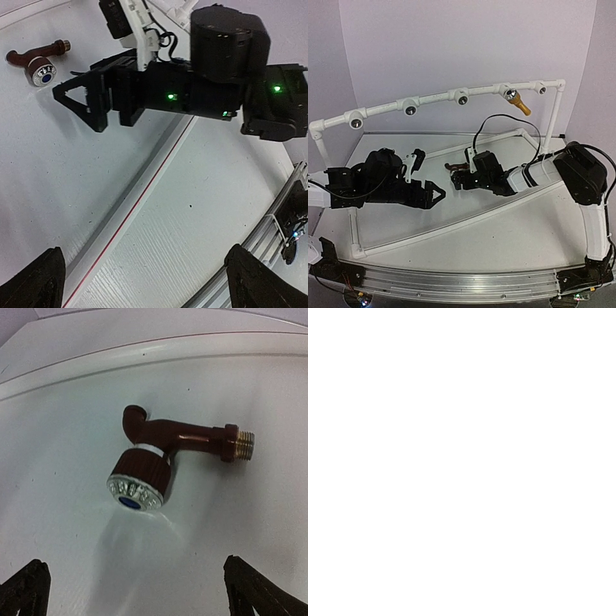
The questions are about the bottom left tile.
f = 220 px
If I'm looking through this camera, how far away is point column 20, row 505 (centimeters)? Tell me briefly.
Around 18.0 cm.

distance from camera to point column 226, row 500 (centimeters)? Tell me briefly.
I'd say 14.9 cm.

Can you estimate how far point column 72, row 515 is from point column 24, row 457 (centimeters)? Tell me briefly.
I get 9.7 cm.

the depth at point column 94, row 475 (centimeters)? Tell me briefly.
17.9 cm.

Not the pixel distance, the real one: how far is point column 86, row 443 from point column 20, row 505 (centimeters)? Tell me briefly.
They're about 8.9 cm apart.

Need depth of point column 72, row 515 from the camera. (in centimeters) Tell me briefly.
That's 16.6 cm.

